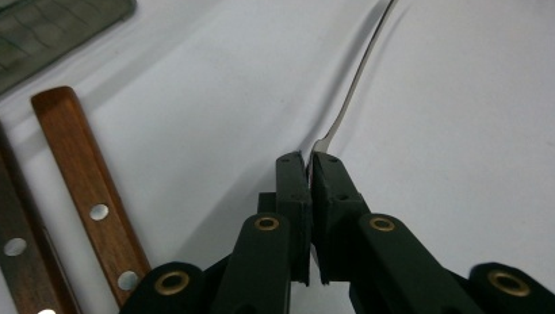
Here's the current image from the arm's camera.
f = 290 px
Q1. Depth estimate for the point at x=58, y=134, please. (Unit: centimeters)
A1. 12

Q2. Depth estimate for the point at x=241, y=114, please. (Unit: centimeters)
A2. 14

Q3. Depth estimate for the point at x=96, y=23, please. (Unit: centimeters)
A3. 14

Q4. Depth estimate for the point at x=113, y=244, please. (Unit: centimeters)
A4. 10

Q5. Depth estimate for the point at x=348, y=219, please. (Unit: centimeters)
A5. 8

